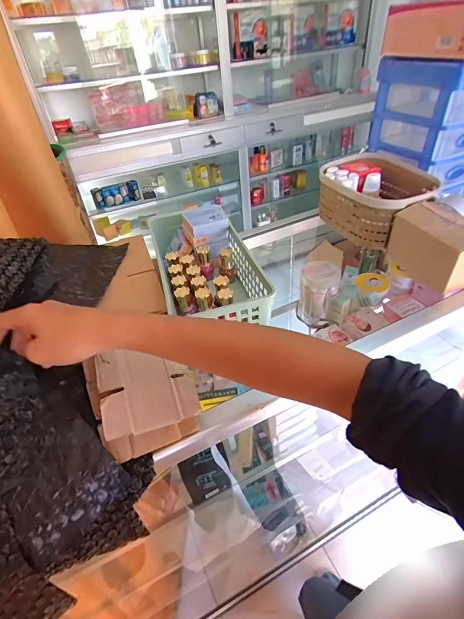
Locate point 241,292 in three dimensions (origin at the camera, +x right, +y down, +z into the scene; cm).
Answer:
(1.6, -2.8, 54.6)

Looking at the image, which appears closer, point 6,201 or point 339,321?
point 6,201

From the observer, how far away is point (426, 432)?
0.228 metres

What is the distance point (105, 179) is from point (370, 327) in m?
1.609

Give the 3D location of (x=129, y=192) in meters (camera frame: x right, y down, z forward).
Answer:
(-0.541, -0.616, 1.721)

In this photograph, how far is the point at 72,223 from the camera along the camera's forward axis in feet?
2.195

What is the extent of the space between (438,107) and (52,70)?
1.746 m

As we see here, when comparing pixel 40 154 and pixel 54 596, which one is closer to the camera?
pixel 54 596

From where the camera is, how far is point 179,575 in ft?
3.426

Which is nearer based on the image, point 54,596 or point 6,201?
point 54,596

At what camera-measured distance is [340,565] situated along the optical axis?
1.054 meters

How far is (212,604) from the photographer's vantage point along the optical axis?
1.015 meters

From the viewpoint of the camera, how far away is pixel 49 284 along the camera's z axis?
1.471 feet

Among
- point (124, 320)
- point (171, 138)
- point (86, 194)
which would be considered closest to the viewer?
point (124, 320)

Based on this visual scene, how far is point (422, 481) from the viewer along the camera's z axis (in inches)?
9.16

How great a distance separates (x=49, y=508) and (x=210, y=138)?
1.746 m

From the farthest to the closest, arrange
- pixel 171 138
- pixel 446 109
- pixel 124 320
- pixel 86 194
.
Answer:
1. pixel 86 194
2. pixel 171 138
3. pixel 446 109
4. pixel 124 320

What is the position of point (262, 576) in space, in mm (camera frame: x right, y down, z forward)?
(91, 785, 963)

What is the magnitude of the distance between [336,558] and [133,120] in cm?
210.6

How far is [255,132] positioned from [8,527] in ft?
6.234

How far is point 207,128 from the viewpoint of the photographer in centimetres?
169.4

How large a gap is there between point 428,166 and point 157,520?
0.982 meters

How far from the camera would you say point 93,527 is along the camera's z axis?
1.030 feet
